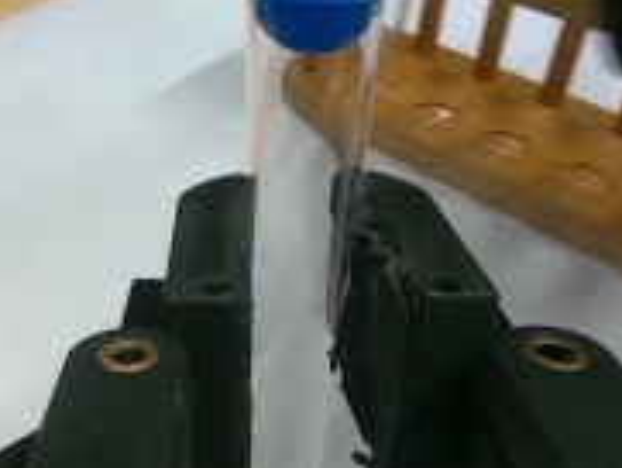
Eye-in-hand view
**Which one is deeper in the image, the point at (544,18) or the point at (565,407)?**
the point at (544,18)

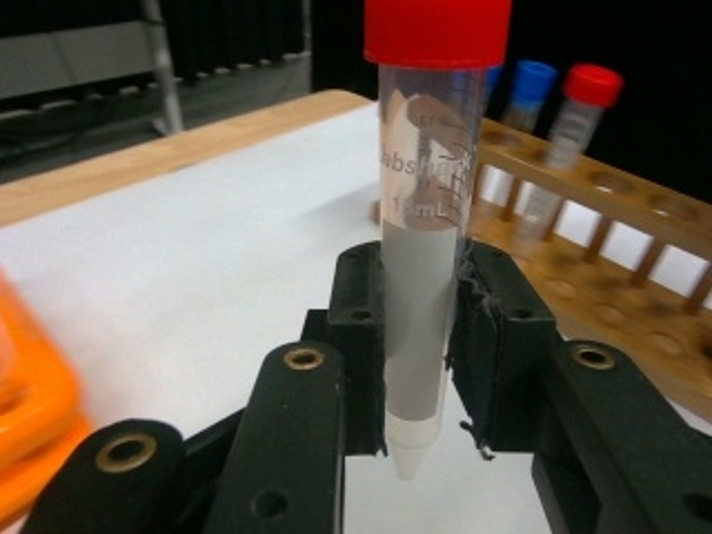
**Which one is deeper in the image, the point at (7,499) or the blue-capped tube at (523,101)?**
the blue-capped tube at (523,101)

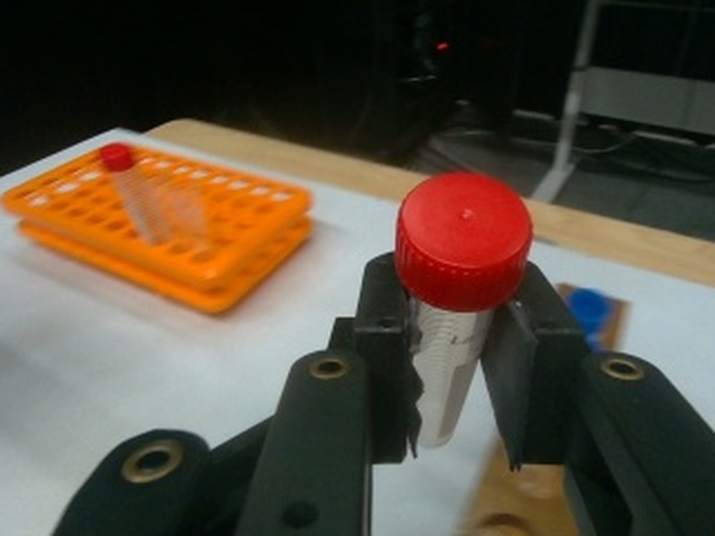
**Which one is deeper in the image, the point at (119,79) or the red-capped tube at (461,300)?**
the point at (119,79)

